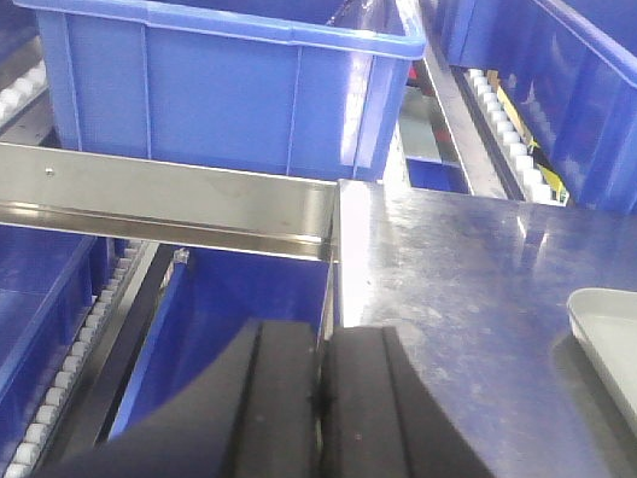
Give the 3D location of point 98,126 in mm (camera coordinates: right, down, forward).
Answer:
(-209, -108, 565)

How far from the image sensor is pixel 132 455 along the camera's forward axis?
0.231 feet

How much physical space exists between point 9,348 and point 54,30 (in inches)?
30.24

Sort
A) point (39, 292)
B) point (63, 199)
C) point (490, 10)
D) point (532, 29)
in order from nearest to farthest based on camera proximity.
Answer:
point (63, 199) < point (532, 29) < point (490, 10) < point (39, 292)

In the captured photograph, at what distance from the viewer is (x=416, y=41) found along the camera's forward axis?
509 mm

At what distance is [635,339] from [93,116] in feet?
1.585

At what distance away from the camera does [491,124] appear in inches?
33.20

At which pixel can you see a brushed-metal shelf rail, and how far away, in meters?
(132, 200), 0.607 meters

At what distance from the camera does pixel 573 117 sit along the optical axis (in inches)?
26.32

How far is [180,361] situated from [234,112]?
0.680 m

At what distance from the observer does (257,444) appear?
0.083 metres

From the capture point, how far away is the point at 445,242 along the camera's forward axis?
1.608 ft

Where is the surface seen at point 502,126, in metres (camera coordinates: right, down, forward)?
(0.257, -0.157, 0.830)

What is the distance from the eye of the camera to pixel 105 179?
1.941 feet

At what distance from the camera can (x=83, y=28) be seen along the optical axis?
503mm

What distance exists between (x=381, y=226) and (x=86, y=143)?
0.302 metres

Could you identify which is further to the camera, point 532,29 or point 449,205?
point 532,29

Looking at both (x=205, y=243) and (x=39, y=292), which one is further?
(x=39, y=292)
